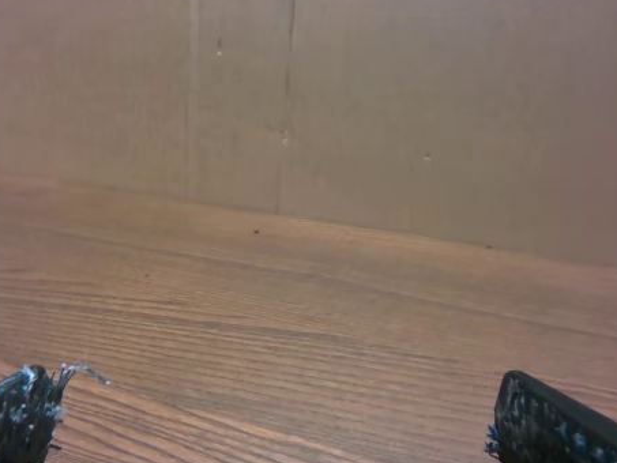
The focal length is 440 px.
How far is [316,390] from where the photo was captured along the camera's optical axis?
1.144 feet

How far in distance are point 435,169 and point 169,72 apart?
392mm

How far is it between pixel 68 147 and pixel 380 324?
57.6 centimetres

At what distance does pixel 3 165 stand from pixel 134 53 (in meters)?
0.34

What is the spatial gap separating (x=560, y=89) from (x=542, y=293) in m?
0.24

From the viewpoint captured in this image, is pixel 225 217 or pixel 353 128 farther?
pixel 225 217

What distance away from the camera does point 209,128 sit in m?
0.64

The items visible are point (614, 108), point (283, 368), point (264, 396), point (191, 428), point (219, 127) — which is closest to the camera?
point (191, 428)

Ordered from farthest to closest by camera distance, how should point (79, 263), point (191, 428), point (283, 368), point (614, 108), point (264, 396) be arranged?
point (614, 108) → point (79, 263) → point (283, 368) → point (264, 396) → point (191, 428)

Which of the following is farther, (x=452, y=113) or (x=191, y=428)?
(x=452, y=113)

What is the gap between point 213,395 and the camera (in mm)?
333

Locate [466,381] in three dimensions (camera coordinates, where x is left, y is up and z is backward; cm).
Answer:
(-12.9, -12.4, -37.1)

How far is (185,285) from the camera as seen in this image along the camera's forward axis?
46.6 centimetres

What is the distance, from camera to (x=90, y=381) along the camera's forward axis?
1.089 feet

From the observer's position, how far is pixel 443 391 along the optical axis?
0.36m

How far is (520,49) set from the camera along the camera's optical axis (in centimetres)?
52.0

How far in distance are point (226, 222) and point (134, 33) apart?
0.30 meters

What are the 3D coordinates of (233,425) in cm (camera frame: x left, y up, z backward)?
(5.3, -13.7, -31.0)

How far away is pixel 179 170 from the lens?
2.195 ft

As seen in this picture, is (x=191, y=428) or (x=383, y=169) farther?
(x=383, y=169)

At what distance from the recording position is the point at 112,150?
0.68m

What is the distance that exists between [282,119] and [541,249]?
1.273ft

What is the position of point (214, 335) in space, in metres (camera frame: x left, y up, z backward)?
(0.085, -0.094, -0.396)
